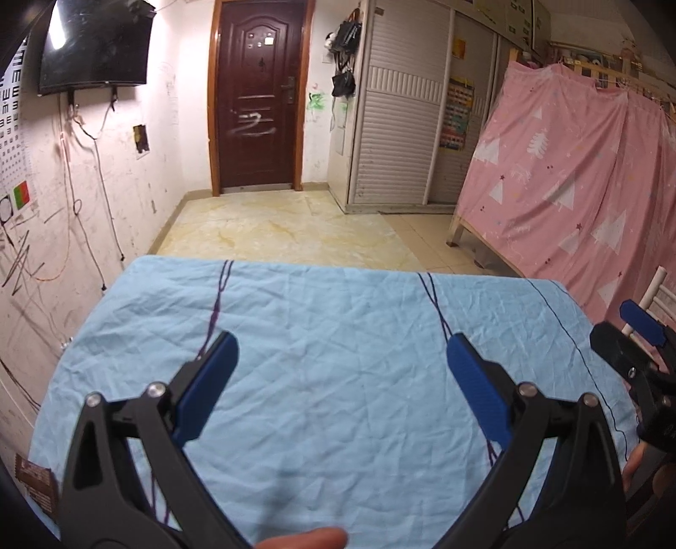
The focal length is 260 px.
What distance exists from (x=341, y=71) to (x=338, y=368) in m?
2.118

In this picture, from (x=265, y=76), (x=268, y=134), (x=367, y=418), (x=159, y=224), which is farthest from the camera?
(x=268, y=134)

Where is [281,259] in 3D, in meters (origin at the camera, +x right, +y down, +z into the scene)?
(-0.370, -0.050, 1.575)

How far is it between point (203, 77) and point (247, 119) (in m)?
0.636

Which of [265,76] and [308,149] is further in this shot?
[308,149]

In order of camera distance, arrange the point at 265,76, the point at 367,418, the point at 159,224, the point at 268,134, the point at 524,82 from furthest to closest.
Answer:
the point at 268,134, the point at 265,76, the point at 159,224, the point at 524,82, the point at 367,418

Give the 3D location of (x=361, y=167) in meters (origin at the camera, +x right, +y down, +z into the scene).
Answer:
(0.159, -0.791, 1.953)

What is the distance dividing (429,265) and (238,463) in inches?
66.32

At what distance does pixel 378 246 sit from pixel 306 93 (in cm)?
156.0

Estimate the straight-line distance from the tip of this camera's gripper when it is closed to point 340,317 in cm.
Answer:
8.5

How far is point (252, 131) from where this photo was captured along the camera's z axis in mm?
2104

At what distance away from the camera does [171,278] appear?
22.5 centimetres

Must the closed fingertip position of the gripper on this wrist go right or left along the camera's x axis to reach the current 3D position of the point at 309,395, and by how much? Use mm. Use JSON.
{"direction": "left", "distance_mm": 21}

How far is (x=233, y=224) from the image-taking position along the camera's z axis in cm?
188.0

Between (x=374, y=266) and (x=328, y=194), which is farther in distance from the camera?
(x=328, y=194)

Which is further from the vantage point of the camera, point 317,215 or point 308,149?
point 308,149

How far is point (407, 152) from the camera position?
196.2cm

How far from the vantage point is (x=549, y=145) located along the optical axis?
0.998m

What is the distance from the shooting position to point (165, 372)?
0.479 ft

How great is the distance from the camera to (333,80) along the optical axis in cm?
156.6

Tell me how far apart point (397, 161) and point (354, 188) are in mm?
430

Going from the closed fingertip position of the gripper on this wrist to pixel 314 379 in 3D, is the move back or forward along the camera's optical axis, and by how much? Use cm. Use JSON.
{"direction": "forward", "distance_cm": 3.6}

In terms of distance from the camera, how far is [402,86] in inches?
63.19

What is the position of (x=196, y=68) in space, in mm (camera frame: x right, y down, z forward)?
(-1279, -1754, 1513)

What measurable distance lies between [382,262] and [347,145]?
0.980 metres

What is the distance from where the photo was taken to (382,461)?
12.1cm

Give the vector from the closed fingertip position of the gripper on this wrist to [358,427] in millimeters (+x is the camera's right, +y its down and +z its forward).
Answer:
(11, 65, 9)
